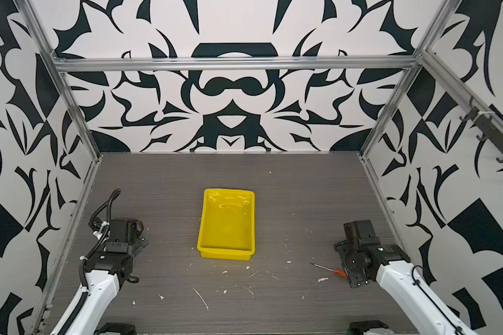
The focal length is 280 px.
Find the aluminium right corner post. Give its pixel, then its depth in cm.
(405, 83), 99.6 cm
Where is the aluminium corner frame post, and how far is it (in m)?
(76, 113), 1.094 m
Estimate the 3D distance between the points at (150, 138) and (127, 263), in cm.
71.7
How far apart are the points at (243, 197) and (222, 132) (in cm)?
29.4
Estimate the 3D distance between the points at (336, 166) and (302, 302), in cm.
63.2
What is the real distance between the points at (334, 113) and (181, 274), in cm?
84.3
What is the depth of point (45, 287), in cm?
91.9
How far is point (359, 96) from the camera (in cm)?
107.6
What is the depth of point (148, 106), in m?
1.106
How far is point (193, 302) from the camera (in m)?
0.846
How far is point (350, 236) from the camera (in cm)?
69.2
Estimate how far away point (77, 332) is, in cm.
45.3
